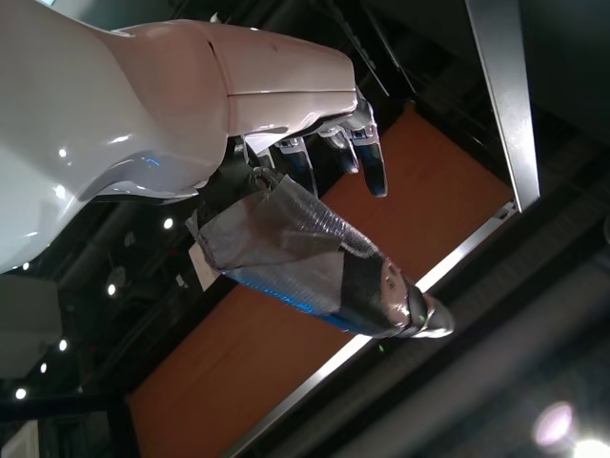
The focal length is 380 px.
| the spot at pixel (x=531, y=373) observed depth | 7.8ft |
| the spot at pixel (x=500, y=438) depth from viewpoint | 7.8ft |
| estimated depth of the spot at pixel (x=465, y=336) | 8.7ft |
| sensor-to-spot at pixel (x=513, y=382) distance | 7.9ft |
| depth at the spot at pixel (x=540, y=293) | 8.1ft |
